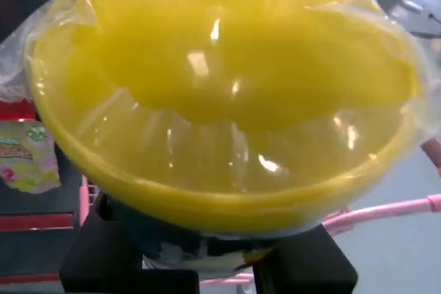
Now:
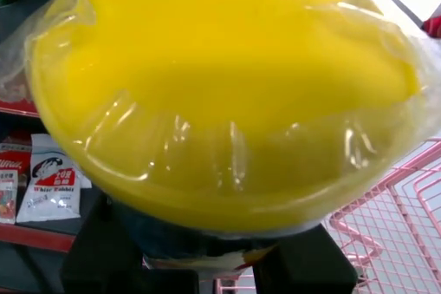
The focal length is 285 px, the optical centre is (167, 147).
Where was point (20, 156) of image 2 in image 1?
out of view
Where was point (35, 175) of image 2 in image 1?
out of view
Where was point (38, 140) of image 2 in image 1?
out of view
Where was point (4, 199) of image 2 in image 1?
out of view
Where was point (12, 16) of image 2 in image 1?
out of view
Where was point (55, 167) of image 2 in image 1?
out of view
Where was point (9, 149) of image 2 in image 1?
out of view
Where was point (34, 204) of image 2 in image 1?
out of view
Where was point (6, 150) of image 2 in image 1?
out of view
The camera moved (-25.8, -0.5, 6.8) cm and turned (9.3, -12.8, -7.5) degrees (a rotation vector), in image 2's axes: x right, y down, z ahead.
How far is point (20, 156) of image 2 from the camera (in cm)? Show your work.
Same point in image 1: out of view, so can't triangulate
Estimated depth ≈ 68.9 cm
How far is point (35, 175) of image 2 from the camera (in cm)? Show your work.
Same point in image 1: out of view, so can't triangulate
Estimated depth ≈ 65.9 cm
